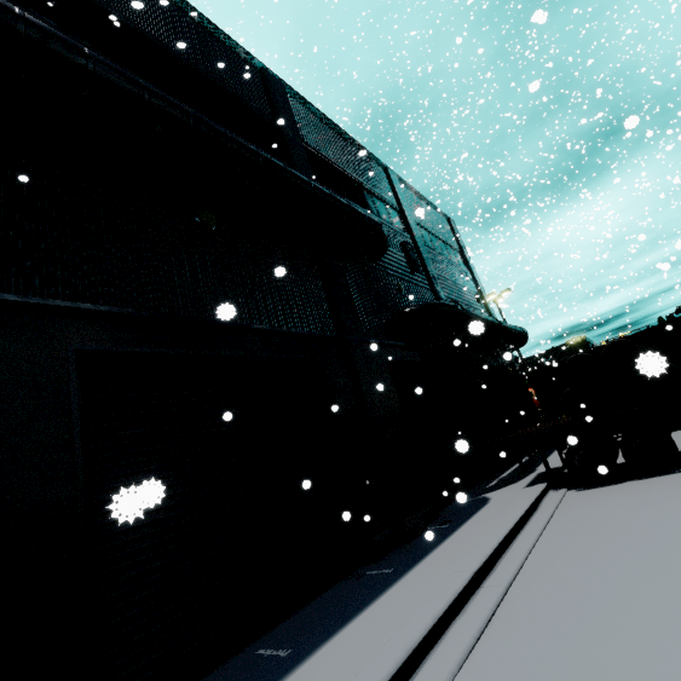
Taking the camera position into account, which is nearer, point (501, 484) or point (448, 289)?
point (501, 484)

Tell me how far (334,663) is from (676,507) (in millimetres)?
6113

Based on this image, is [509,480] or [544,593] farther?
[509,480]

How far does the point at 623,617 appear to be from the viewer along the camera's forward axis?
3958mm

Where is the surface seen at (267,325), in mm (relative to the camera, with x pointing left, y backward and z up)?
(1525, -8227, 337)

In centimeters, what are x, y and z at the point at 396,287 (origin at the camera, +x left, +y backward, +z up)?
(-206, -1410, 200)

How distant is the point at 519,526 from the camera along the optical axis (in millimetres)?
7592

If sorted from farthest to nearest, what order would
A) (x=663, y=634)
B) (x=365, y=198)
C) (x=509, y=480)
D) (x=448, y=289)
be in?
(x=448, y=289) → (x=365, y=198) → (x=509, y=480) → (x=663, y=634)

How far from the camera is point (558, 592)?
194 inches

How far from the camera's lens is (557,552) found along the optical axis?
6.18 metres

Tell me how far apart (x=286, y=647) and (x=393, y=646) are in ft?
5.86

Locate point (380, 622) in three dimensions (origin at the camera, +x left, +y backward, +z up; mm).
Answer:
(-516, -5024, -3576)

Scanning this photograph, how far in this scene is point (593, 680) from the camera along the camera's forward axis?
325 cm

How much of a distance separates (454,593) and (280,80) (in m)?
15.4

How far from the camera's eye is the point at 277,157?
11466 mm

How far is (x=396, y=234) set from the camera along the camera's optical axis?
54.9 feet

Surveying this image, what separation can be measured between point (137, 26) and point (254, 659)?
1263 cm

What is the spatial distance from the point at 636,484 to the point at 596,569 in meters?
4.52

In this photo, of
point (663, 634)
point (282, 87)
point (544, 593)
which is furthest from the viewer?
point (282, 87)

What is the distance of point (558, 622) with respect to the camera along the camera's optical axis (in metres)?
4.27

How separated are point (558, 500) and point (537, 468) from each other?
427cm

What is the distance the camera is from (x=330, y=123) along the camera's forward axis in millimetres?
15748

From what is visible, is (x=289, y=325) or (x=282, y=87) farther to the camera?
(x=282, y=87)
